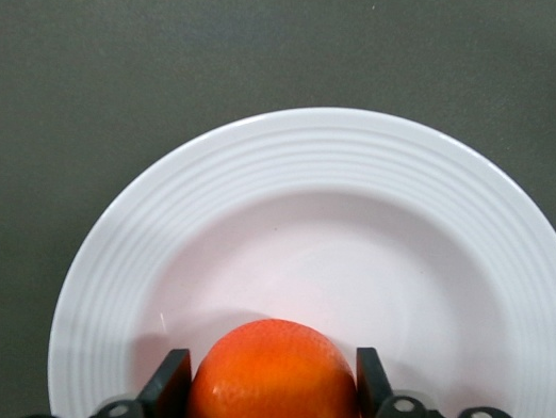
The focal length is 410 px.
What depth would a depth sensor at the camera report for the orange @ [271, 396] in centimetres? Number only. 12.8
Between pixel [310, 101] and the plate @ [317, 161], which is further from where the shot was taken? pixel [310, 101]
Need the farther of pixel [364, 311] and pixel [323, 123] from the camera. pixel [364, 311]
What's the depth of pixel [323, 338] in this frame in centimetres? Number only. 15.7
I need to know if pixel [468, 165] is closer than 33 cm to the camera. yes
